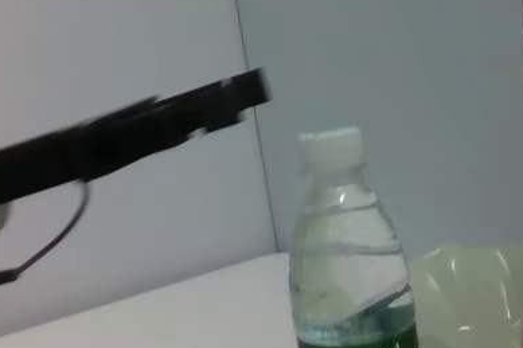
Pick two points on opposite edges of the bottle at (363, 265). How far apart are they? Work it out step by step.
Real size: about 5.6 cm
Endpoints: (290, 275), (405, 260)
Size in the image = sqrt((405 - 290)^2 + (275 - 260)^2) = 116 px
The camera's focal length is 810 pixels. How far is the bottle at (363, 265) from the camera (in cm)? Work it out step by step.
Depth = focal length * real size / size in the image = 810 * 5.6 / 116 = 39.1 cm
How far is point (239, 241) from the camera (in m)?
0.92
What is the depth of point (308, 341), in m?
0.39
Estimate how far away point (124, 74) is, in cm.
85.2
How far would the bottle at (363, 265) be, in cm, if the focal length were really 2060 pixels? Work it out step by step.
Depth = focal length * real size / size in the image = 2060 * 5.6 / 116 = 99.4 cm
